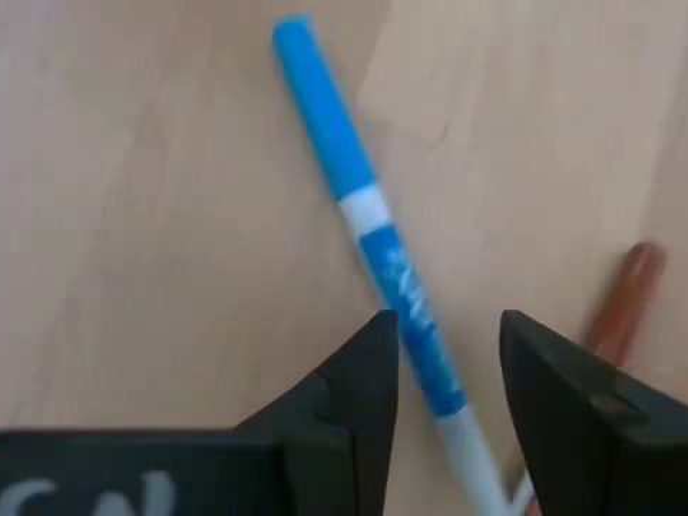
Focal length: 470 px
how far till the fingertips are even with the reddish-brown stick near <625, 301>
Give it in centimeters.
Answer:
Something like 2.5 cm.
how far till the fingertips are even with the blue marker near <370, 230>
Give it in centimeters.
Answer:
Something like 1.7 cm.
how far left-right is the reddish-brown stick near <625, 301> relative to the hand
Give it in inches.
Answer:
Approximately 2.1 in to the right.
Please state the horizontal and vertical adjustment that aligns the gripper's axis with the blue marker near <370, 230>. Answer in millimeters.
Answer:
It's 18 mm to the left and 21 mm up.
